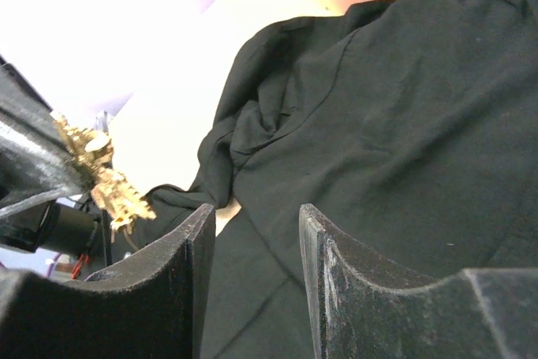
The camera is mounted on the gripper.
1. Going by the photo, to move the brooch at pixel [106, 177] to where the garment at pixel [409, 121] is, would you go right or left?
right
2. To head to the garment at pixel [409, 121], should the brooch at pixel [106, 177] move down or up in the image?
up
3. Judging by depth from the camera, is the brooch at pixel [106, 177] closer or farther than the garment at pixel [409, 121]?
closer
